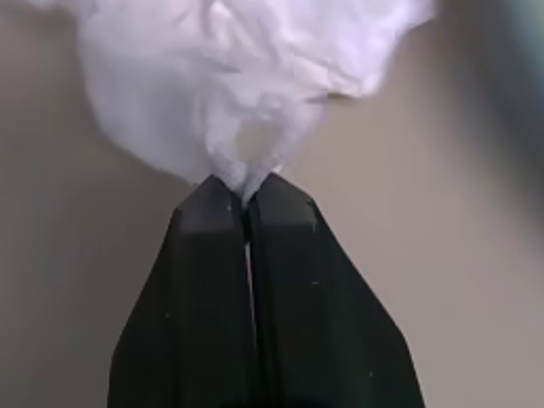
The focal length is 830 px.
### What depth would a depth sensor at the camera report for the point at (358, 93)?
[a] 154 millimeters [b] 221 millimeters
[a]

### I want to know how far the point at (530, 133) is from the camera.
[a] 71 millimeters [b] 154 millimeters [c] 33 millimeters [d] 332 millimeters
[b]

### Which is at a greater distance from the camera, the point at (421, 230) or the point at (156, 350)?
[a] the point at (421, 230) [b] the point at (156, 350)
[a]

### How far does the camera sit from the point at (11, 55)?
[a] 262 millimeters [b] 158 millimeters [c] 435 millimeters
[b]

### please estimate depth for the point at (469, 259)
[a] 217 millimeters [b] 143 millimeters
[b]

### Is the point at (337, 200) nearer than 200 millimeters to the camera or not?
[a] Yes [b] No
[a]

